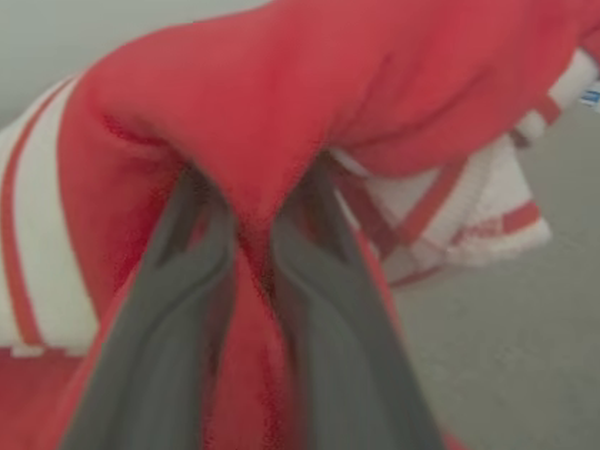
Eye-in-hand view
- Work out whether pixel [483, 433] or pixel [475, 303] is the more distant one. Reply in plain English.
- I'd go with pixel [475, 303].
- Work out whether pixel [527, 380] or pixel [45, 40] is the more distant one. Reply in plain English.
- I'd go with pixel [45, 40].
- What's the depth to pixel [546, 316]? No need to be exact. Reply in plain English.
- It's roughly 36cm from the lens.
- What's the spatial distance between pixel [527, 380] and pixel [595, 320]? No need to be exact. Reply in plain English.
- Roughly 7cm.
